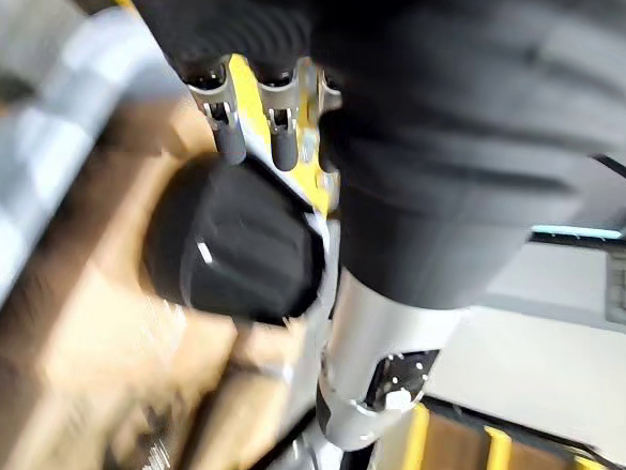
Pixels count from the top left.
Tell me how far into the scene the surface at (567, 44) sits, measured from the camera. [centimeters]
4.0
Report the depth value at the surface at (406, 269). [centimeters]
6.5
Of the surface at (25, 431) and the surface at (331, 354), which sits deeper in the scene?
surface at (25, 431)
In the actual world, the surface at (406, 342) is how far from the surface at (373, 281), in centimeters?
1.7
